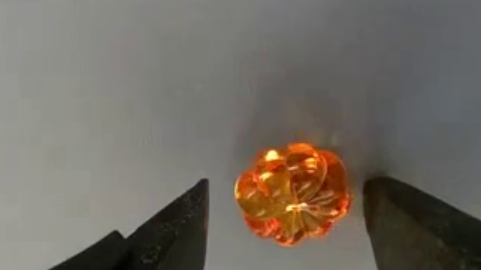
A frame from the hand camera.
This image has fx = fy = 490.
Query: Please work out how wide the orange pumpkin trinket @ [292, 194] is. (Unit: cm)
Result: 2.5 cm
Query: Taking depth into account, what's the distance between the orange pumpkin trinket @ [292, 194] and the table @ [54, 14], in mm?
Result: 69 mm
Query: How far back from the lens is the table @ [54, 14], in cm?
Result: 11.3 cm
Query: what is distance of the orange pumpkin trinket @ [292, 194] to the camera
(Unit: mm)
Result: 103 mm
